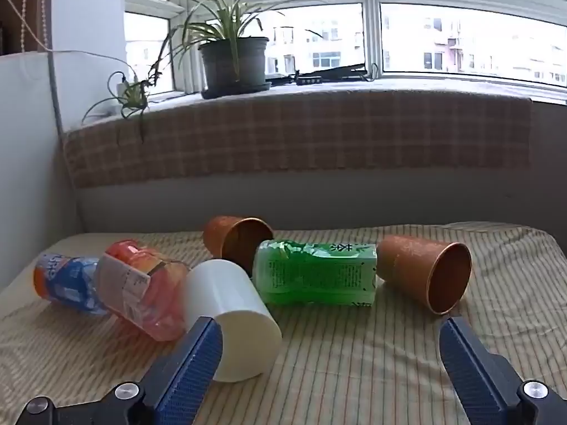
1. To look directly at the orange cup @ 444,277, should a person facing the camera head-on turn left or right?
left
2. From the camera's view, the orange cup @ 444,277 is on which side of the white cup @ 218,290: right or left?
right
